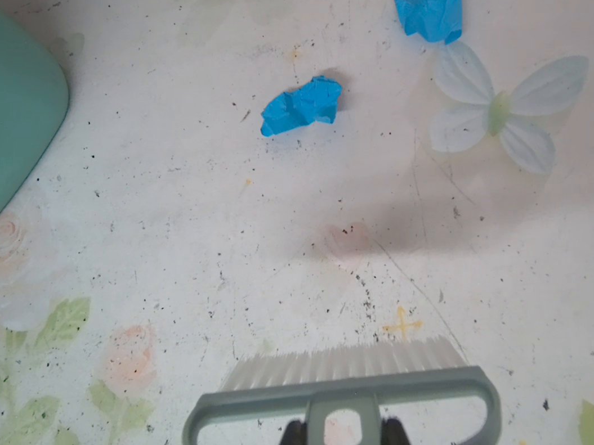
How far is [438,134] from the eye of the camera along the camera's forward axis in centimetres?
26.0

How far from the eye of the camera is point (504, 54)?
258 mm

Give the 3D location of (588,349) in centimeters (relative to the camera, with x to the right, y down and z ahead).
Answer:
(18.1, 7.4, 21.2)

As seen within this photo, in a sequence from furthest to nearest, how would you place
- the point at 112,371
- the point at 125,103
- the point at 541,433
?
the point at 125,103 > the point at 112,371 > the point at 541,433

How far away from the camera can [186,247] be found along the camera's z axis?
0.975 ft

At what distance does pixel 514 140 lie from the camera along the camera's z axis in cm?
24.5

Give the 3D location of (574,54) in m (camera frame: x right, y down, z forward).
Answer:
(0.196, -0.110, 0.244)

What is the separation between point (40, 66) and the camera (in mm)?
321

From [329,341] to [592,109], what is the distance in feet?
0.763

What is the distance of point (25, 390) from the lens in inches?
12.29

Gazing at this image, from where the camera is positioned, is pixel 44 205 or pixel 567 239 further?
pixel 44 205

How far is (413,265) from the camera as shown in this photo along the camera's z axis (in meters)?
0.250

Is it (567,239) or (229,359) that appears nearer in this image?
(567,239)

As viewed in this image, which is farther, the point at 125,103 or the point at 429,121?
the point at 125,103

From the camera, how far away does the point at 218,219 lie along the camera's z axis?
0.295 metres

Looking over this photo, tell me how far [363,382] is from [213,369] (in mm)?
194

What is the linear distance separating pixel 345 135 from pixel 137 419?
0.791 ft

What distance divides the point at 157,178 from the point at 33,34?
0.618 ft

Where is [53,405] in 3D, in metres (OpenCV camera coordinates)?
(-0.177, 0.126, 0.304)

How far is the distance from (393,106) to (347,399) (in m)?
0.224

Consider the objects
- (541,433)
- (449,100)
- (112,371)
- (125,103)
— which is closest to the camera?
(541,433)

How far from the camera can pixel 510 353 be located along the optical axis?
0.224 m

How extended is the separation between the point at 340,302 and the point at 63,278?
0.719ft
